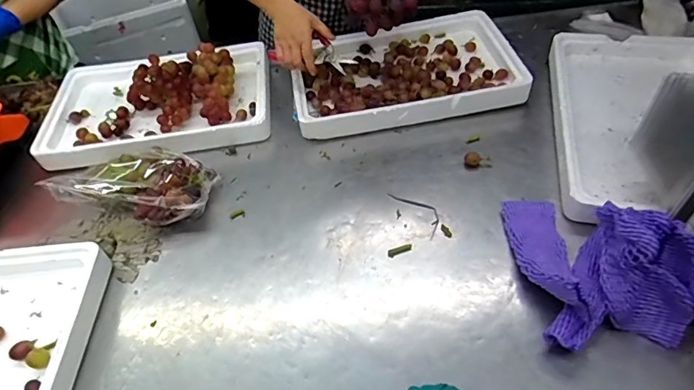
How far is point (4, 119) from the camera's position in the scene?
1.04m

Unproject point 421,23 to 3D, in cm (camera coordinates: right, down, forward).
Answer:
(18.6, -42.8, 113.1)

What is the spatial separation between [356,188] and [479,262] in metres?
0.26

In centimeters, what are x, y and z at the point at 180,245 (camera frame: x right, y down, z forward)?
(-29.7, 9.0, 81.1)

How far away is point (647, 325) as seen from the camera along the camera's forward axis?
620 mm

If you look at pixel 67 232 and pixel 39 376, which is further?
pixel 67 232

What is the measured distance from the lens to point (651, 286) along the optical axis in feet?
2.02

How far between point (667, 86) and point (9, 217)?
118.5cm

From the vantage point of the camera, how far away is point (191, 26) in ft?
7.01

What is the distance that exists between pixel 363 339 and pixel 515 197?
0.37 meters

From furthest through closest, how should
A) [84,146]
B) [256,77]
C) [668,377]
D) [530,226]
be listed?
[256,77] > [84,146] > [530,226] > [668,377]

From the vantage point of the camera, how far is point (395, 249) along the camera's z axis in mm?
749

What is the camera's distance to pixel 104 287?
0.74 m

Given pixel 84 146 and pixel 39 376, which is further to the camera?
pixel 84 146

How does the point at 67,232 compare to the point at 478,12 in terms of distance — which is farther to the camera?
the point at 478,12

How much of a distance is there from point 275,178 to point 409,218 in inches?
11.12

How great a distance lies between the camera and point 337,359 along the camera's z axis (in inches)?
25.02

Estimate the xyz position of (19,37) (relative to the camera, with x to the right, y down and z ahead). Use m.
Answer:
(-0.888, -0.429, 1.232)

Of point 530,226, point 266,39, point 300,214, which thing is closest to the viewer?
point 530,226

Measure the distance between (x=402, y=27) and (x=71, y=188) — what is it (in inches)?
31.82

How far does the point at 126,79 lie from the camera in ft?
3.80

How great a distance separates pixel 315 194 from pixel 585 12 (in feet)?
2.92

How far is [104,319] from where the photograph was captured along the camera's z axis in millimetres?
717
